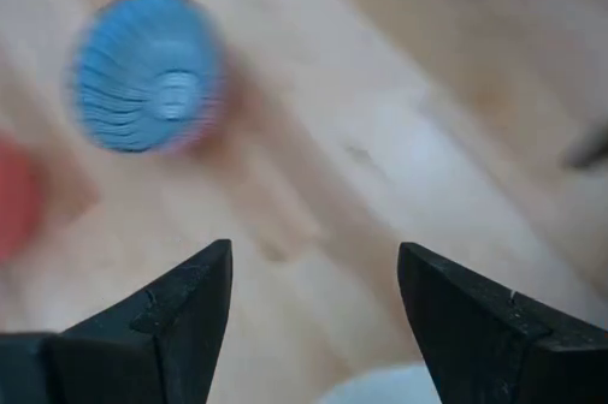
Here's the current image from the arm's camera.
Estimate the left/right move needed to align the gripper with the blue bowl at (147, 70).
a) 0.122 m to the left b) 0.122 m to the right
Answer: a
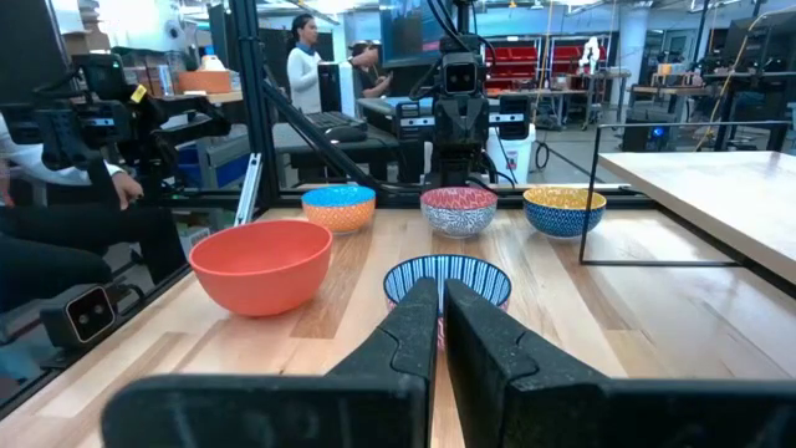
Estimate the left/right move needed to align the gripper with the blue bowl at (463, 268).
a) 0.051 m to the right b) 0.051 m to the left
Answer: a
